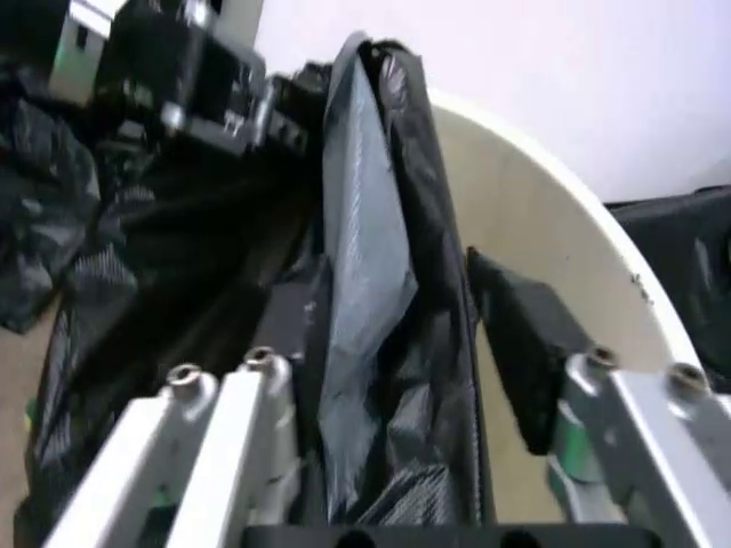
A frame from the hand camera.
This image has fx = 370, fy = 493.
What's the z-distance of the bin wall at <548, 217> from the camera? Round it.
21 cm
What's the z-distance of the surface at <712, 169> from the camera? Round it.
33 cm
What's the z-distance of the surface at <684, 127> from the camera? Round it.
34 cm
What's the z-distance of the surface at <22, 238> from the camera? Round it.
58 cm
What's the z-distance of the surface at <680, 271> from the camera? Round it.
32 cm
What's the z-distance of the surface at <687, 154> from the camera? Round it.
34 cm
